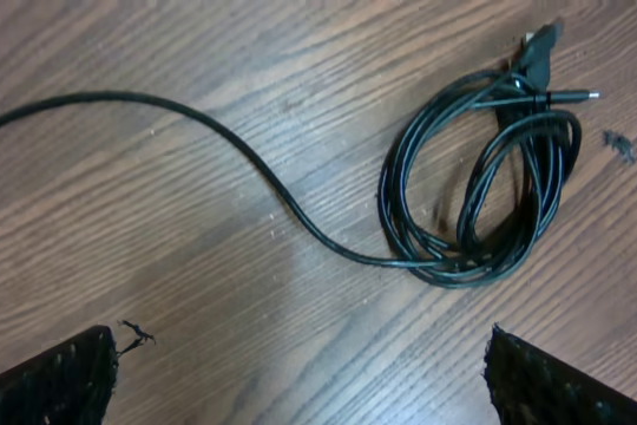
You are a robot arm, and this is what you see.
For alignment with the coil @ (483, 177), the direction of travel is right.
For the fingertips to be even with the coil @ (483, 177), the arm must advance 0.119 meters.
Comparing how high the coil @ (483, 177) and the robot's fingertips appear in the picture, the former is higher.
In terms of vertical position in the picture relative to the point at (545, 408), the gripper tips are further up.
